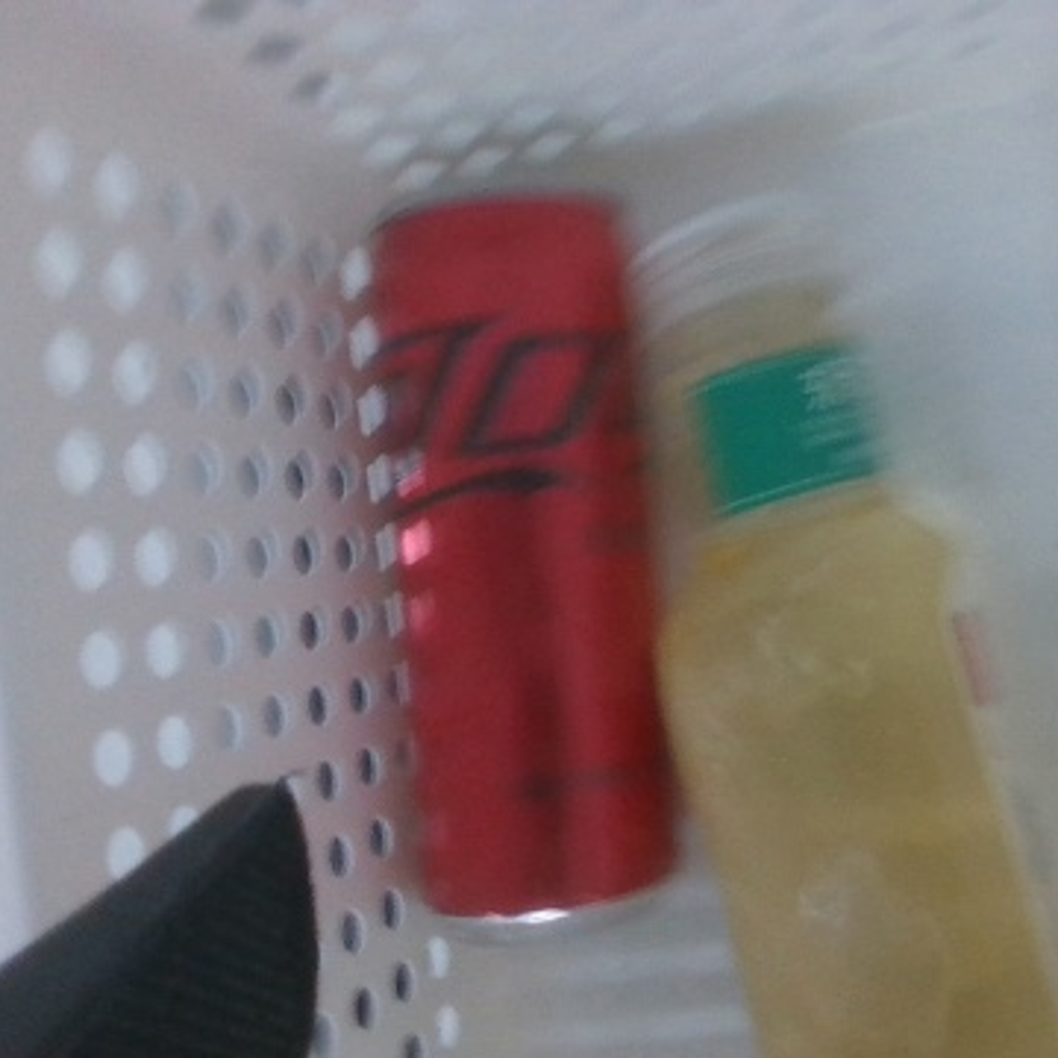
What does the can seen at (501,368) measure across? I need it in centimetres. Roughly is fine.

Around 5 cm, I'd say.

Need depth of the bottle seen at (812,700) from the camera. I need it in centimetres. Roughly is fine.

23 cm or so.

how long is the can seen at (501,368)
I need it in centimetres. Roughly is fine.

It measures roughly 15 cm.

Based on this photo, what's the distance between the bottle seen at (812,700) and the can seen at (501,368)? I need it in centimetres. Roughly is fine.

It's about 9 cm.

